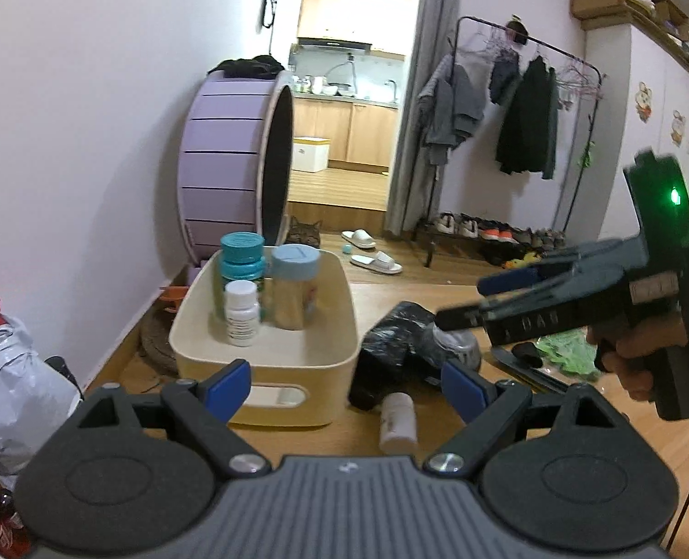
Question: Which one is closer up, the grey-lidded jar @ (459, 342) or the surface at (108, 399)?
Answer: The surface at (108, 399).

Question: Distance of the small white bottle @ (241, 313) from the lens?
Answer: Roughly 12 inches.

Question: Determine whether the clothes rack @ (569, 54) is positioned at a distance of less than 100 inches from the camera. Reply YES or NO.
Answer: YES.

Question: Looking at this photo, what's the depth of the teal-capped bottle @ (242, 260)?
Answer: Roughly 13 inches.

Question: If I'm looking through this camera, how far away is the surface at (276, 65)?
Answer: Roughly 48 inches.

